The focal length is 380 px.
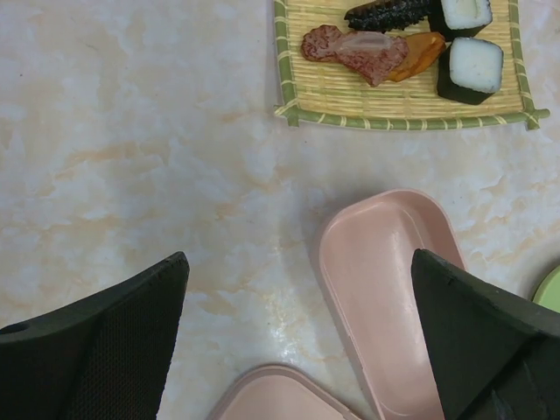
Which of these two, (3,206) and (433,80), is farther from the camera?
(433,80)

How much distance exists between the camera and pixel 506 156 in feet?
1.046

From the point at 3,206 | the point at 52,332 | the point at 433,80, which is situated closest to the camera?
the point at 52,332

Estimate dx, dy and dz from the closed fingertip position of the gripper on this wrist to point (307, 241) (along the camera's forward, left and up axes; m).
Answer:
(0.152, -0.013, -0.005)

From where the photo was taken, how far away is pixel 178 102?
29.5cm

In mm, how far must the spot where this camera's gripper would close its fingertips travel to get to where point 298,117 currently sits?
152

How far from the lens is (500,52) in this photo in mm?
283

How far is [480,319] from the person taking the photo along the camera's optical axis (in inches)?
3.55

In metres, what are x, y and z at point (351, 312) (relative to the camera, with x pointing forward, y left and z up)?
(0.297, -0.057, -0.081)

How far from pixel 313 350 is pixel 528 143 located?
0.852ft

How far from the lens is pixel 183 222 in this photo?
29.2 centimetres

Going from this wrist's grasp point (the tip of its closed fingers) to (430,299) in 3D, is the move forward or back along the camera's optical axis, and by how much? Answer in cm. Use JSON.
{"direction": "back", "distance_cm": 2.3}

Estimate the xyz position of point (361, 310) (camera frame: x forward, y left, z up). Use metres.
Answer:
(0.299, -0.066, -0.080)

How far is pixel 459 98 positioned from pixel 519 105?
5.3cm

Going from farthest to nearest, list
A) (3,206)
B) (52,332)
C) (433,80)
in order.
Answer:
1. (433,80)
2. (3,206)
3. (52,332)

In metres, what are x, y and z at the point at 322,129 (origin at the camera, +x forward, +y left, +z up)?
(0.305, -0.035, 0.065)

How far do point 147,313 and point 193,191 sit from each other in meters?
0.191

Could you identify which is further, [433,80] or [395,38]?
[433,80]

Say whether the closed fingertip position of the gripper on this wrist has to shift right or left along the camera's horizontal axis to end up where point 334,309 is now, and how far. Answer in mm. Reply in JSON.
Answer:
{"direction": "right", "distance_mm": 31}

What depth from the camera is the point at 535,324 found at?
75mm

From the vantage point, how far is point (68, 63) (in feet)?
0.946

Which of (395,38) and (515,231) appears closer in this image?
(395,38)

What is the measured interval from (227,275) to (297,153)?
10.9 cm

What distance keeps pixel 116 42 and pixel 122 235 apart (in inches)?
5.77

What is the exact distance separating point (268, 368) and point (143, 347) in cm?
20.3

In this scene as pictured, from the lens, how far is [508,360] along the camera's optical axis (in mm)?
78

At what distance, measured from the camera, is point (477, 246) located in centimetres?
31.3
